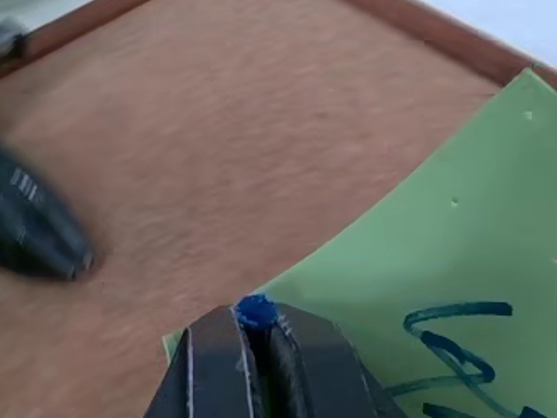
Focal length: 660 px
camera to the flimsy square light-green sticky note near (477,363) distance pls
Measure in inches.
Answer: around 3.9 inches
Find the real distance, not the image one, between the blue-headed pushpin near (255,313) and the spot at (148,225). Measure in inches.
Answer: around 5.2 inches
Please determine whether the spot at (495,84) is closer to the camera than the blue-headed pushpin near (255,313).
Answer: nope
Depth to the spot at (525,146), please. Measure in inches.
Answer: around 4.1 inches
